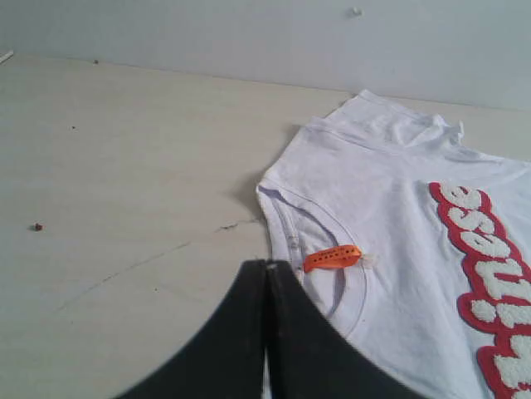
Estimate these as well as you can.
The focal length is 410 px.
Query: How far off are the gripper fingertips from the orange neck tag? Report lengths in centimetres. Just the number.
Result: 23.2
